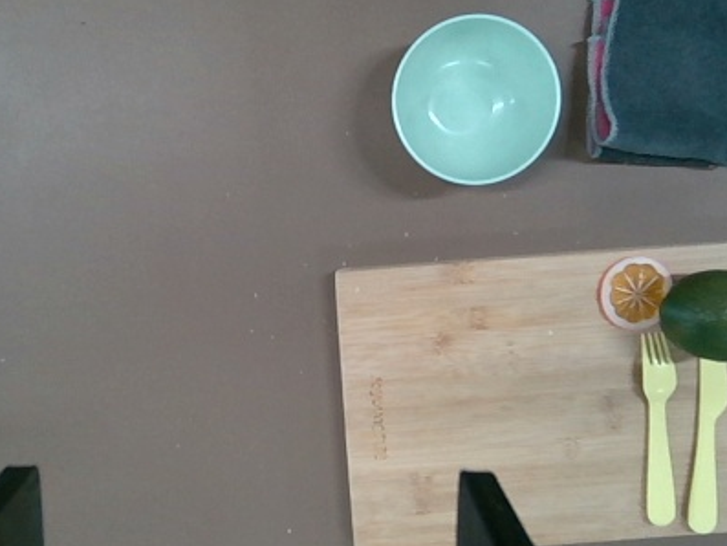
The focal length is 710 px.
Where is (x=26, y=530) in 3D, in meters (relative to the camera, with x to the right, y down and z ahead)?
(-0.069, 0.052, 0.141)

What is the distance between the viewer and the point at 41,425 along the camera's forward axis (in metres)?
0.57

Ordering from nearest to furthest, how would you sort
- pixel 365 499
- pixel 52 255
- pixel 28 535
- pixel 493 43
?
pixel 28 535, pixel 493 43, pixel 52 255, pixel 365 499

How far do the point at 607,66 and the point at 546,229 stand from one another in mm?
131

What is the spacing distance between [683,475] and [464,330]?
0.703 feet

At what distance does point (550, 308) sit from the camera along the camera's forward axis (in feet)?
1.88

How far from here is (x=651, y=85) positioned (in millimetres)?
543

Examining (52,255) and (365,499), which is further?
(365,499)

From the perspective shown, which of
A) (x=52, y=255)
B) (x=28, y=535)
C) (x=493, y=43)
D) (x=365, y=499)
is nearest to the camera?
(x=28, y=535)

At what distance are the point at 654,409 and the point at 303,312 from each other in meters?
0.29

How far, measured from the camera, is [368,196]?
1.847 feet

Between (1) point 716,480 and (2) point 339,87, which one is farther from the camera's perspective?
(1) point 716,480

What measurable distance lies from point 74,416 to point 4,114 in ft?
0.83

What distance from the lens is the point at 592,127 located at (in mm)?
546

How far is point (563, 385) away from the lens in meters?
0.58

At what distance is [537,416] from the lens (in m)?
0.59

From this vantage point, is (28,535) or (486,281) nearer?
(28,535)

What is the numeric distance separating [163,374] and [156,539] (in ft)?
0.47

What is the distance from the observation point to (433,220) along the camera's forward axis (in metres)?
0.57

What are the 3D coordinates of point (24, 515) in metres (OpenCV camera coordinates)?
(-0.068, 0.049, 0.140)

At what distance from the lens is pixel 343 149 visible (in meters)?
0.56

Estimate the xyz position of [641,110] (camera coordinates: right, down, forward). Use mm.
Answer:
(207, -121, 539)

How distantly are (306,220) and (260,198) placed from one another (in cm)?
4.0
